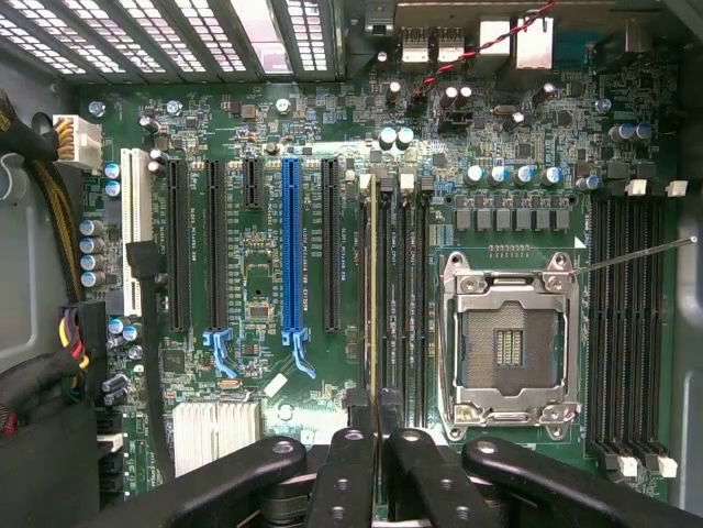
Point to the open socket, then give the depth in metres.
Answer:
(512,329), 0.231 metres

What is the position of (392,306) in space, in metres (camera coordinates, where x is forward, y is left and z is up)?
(0.232, -0.023, -0.020)

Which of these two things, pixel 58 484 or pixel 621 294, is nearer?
pixel 58 484

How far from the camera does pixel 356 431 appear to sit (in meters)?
0.114

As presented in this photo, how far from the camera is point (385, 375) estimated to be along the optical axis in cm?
23.3

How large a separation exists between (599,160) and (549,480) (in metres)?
0.198

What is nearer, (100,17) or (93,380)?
(100,17)

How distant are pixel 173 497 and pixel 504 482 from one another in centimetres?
6.8

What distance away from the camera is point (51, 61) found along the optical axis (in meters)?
0.202

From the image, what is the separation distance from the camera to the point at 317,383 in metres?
0.236

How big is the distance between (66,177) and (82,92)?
5.0 cm

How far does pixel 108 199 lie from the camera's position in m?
0.228

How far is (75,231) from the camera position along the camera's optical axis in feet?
0.740

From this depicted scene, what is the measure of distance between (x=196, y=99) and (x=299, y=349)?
0.472 feet

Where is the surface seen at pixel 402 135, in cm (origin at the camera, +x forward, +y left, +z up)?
(22.3, -2.7, 6.9)

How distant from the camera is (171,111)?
9.03 inches

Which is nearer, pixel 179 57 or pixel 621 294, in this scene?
pixel 179 57

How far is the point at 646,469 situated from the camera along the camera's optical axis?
0.729 feet

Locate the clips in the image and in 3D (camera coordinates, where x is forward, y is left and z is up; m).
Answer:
(366, 182), at (0.213, -0.008, 0.043)

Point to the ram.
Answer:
(374,287)
